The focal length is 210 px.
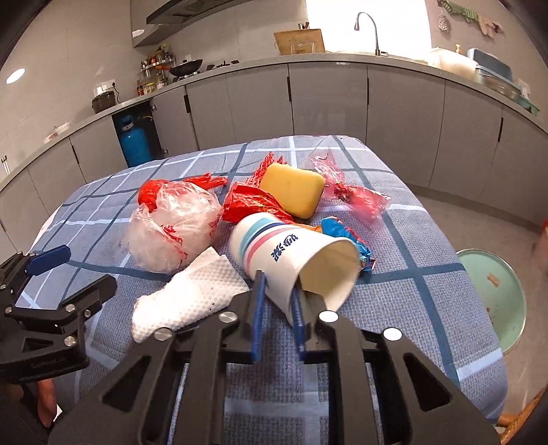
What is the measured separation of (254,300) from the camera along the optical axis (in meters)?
0.091

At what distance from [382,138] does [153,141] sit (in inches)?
74.39

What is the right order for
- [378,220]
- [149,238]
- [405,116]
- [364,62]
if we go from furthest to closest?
[405,116] > [364,62] > [378,220] > [149,238]

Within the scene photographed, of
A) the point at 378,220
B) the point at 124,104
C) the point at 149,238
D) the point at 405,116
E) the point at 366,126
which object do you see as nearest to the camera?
the point at 149,238

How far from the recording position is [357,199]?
224 millimetres

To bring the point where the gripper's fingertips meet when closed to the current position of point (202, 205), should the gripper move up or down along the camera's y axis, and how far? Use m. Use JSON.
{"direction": "up", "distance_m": 0.056}

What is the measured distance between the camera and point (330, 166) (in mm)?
257

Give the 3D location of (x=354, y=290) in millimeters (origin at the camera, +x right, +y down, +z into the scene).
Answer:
(66, 54, 161)

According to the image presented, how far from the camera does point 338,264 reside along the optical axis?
141 millimetres

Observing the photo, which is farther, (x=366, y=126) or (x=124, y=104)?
(x=124, y=104)

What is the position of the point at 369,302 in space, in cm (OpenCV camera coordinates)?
(7.6, 6.2, 15.0)

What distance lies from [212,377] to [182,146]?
6.160 feet

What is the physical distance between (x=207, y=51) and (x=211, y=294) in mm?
2255

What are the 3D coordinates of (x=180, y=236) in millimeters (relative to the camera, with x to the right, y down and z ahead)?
(-83, 10, 174)

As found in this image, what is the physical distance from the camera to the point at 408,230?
0.674ft

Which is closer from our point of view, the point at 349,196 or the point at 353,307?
the point at 353,307

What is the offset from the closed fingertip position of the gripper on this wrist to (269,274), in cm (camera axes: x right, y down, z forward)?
(-0.4, -0.8, -1.0)

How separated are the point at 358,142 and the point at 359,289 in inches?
15.26

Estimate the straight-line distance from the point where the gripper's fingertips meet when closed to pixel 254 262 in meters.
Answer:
0.019

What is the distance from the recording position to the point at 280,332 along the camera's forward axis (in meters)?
0.139

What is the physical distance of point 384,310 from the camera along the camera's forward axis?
0.139 m

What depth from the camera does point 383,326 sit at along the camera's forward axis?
0.130 metres

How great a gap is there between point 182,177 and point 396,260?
1.196 ft

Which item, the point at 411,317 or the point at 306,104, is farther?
the point at 306,104

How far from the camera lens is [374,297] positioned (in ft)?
0.495

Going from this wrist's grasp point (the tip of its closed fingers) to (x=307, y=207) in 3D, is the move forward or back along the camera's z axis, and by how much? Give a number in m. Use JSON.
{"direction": "forward", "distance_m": 0.092}

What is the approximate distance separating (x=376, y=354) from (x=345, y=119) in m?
1.169
